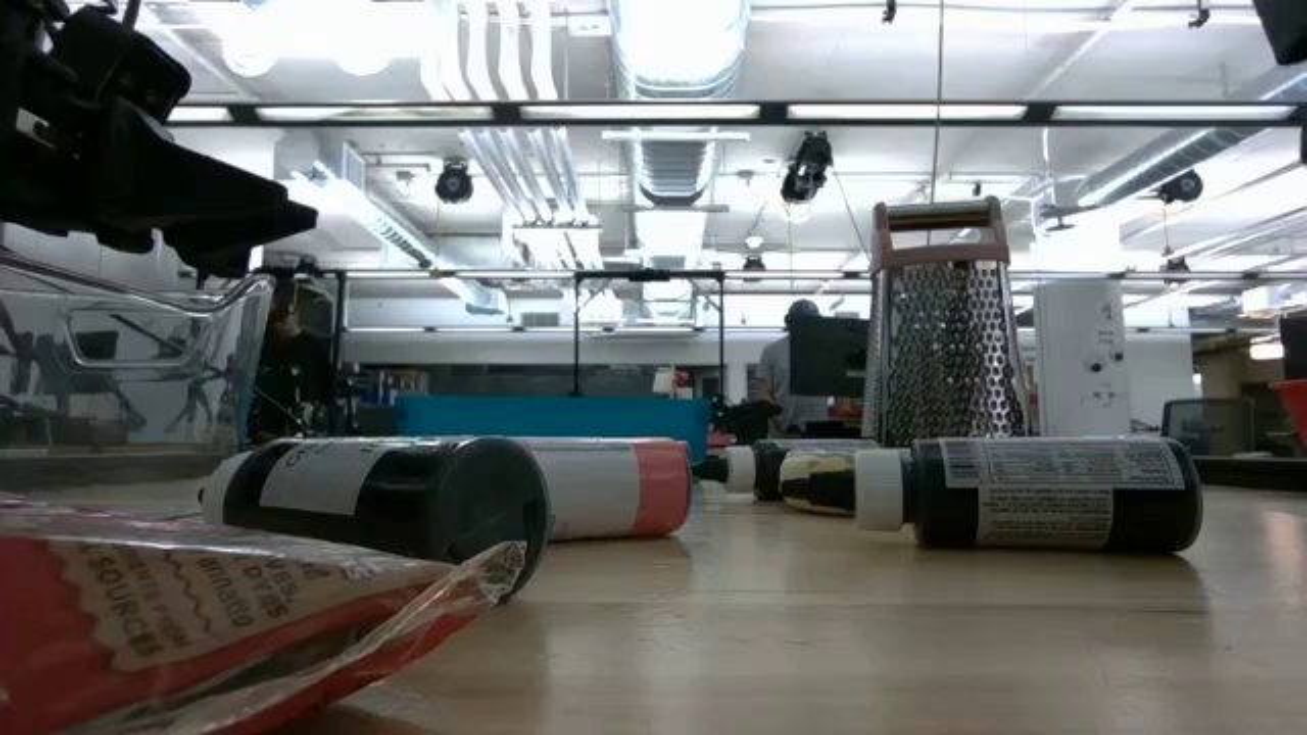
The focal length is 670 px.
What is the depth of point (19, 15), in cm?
35.1
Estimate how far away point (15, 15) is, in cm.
35.0
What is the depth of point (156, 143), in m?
0.32
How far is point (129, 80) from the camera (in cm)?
35.1
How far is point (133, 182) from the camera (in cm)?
32.3
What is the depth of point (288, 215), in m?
0.38
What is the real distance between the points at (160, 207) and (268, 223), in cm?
5.9
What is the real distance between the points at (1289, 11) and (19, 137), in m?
0.49
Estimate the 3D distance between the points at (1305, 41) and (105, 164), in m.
0.49
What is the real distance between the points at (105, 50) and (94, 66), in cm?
1.0
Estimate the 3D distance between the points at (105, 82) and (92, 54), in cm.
1.3
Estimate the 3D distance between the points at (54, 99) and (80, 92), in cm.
1.1
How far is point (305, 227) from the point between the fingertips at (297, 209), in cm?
1.8
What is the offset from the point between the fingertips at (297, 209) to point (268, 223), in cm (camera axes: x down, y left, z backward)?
0.4, 2.5, -1.7
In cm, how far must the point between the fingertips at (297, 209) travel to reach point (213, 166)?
4.2
